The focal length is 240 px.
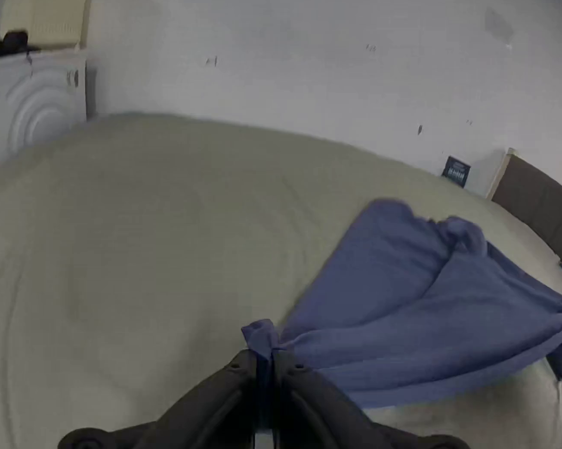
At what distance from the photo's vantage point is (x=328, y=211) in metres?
0.381

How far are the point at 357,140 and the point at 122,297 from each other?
3.605 ft

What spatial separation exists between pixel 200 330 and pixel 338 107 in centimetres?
105.1

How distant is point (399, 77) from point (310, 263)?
3.493ft

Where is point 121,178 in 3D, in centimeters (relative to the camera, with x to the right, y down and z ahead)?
(-26.5, -8.4, 34.9)

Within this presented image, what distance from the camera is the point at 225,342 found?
164mm

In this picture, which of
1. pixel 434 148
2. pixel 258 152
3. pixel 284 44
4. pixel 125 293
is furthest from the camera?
pixel 434 148

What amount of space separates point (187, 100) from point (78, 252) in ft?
3.235

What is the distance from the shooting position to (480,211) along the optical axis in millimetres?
712

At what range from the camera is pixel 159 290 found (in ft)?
0.612

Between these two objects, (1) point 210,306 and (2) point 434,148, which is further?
(2) point 434,148

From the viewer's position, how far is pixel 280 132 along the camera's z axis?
963 mm

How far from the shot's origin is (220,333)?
169mm

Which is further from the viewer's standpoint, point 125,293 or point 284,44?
point 284,44

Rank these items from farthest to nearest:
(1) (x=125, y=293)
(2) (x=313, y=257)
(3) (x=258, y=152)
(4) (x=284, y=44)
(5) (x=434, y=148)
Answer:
(5) (x=434, y=148) > (4) (x=284, y=44) > (3) (x=258, y=152) > (2) (x=313, y=257) > (1) (x=125, y=293)

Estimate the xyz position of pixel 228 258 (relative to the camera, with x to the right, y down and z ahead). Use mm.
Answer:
(-53, 33, 240)

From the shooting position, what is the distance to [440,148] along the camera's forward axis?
3.417ft

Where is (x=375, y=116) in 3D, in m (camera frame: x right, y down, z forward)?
(0.426, -0.494, 0.990)

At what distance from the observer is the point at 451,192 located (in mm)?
801

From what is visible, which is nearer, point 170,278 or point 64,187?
point 170,278

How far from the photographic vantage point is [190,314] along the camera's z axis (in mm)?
176

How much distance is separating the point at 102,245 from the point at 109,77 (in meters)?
1.183

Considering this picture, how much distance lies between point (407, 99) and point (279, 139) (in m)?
0.665
